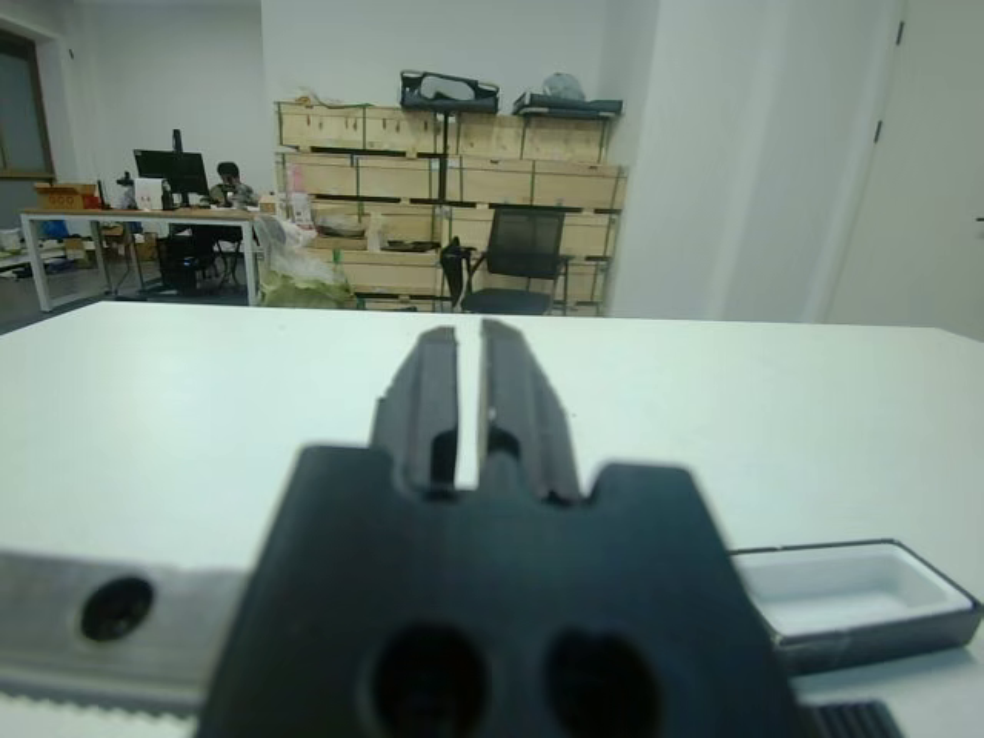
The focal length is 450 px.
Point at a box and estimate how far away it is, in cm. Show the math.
Pixel: (63, 196)
Edge pixels: (39, 196), (97, 196)
Apparent size = 97 − 39 = 58 px
Actual size ≈ 34.7 cm
Distance from the camera = focal length × actual size / apparent size = 450 × 34.7 / 58 = 269.2 cm
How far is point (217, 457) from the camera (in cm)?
30.3
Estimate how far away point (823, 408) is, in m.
0.416
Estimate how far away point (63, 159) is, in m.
3.699
